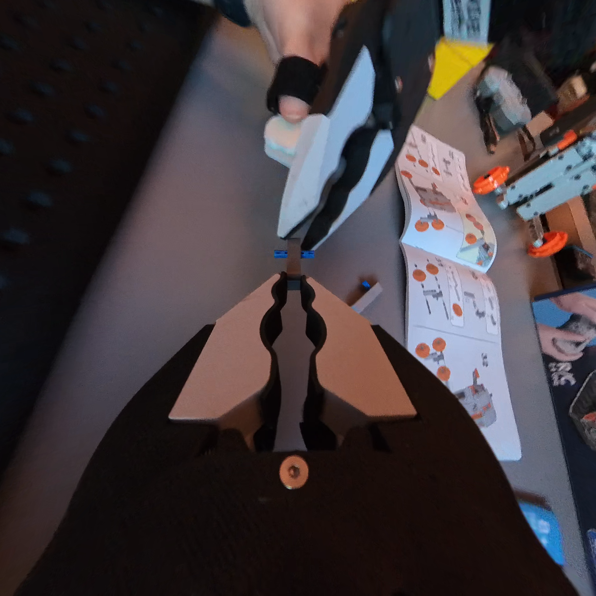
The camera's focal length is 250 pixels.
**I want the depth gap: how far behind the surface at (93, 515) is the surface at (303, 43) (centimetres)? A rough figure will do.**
10

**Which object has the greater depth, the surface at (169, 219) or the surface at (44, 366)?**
surface at (169, 219)

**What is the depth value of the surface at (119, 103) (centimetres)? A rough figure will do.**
15

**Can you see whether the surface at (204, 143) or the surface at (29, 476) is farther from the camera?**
surface at (204, 143)

